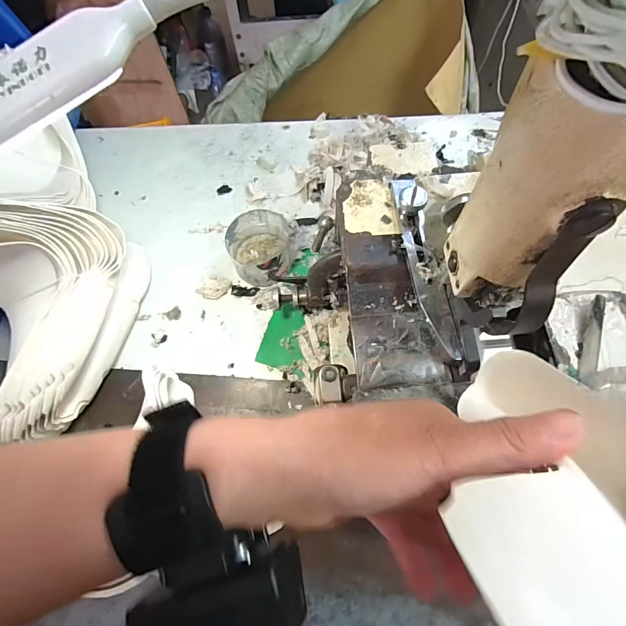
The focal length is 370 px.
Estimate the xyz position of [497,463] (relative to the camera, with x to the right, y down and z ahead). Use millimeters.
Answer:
(69, 56, 137)

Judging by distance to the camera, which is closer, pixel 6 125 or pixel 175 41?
pixel 6 125

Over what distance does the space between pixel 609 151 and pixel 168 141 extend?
1.763ft

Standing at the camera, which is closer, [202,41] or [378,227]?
[378,227]

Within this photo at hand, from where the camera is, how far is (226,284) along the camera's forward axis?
42.3 cm

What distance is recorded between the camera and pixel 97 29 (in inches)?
5.18

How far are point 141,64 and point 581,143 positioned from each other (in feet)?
4.785

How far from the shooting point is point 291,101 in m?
0.914

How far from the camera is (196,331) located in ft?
1.330

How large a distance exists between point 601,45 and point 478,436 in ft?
0.399

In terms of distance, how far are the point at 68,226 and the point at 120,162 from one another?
0.243m

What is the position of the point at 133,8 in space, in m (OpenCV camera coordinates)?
(-0.064, -0.109, 0.132)

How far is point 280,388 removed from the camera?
1.232 ft

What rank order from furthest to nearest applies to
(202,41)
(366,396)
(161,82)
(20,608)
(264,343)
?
(202,41) > (161,82) > (264,343) > (366,396) > (20,608)

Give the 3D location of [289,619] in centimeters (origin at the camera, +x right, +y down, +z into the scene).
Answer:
(-0.9, 12.1, 14.6)

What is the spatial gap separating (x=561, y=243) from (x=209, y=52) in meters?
1.979

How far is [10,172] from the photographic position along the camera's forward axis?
369 mm

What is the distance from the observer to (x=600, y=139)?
10.1cm

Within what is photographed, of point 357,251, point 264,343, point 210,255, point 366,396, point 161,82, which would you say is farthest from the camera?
point 161,82

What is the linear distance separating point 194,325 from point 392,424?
0.313 m

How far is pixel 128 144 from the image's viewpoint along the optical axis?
52.0 cm

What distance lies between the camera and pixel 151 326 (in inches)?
15.90

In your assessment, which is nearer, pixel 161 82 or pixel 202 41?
pixel 161 82
